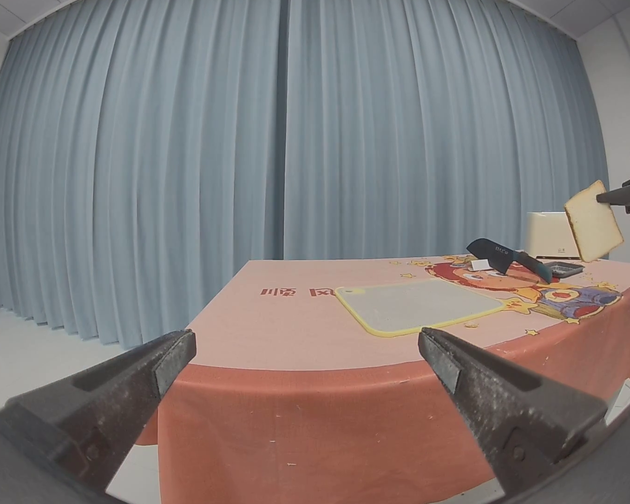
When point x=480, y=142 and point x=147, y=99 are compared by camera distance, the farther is point x=480, y=142.
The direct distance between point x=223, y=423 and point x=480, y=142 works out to 69.6 inches.
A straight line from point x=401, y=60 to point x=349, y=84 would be 15.9 inches long.
